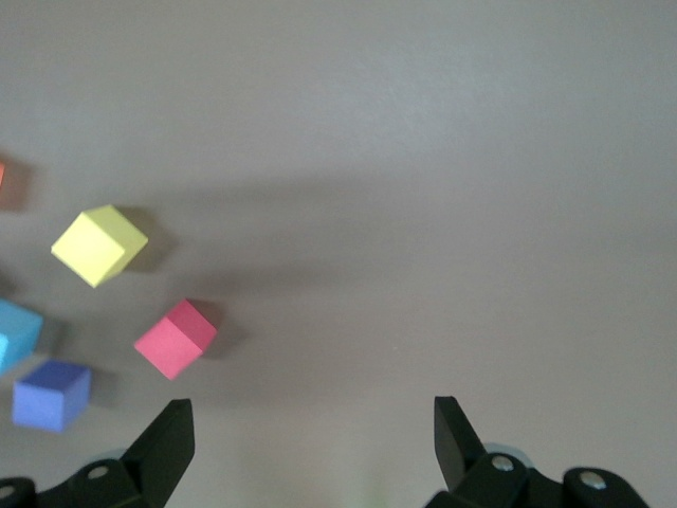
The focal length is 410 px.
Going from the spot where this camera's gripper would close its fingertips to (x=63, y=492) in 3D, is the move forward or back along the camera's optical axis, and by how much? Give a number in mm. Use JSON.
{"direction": "back", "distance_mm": 62}

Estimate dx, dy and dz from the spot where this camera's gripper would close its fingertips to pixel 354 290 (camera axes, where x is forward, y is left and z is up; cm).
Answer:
(36.8, -2.9, 1.5)

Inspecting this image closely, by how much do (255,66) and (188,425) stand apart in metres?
0.422

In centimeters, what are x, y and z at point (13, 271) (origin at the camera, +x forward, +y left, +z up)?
(53.0, 42.9, -2.1)

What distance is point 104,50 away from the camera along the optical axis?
45.9 cm

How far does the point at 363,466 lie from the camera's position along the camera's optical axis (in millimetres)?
606

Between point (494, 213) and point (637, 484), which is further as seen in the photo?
point (637, 484)

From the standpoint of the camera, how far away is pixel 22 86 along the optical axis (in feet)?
1.542

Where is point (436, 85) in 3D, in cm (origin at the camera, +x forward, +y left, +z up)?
(46.5, -10.9, 19.4)

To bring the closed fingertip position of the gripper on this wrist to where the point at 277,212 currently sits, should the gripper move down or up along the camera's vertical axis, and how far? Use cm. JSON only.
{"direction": "up", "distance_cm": 11.3}

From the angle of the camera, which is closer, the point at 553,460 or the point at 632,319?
the point at 632,319

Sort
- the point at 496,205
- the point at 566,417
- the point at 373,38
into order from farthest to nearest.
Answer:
1. the point at 566,417
2. the point at 496,205
3. the point at 373,38

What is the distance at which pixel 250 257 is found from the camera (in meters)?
0.522

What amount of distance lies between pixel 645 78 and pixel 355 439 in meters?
0.585

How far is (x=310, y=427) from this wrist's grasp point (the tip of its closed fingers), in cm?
46.5

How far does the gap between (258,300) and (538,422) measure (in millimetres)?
434

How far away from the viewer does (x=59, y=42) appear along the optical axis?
45.8cm

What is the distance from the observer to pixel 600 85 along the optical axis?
0.462m

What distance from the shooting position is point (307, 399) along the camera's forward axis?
57.6 centimetres

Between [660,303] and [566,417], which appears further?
[566,417]

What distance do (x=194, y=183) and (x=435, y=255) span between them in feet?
1.022

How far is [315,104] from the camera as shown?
47.2cm

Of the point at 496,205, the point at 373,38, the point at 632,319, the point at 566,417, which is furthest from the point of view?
the point at 566,417

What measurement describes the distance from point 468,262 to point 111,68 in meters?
0.483

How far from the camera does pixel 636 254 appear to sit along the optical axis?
514 mm

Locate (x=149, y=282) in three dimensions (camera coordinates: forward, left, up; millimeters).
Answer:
(532, 250, -34)

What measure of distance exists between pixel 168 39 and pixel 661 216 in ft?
2.043
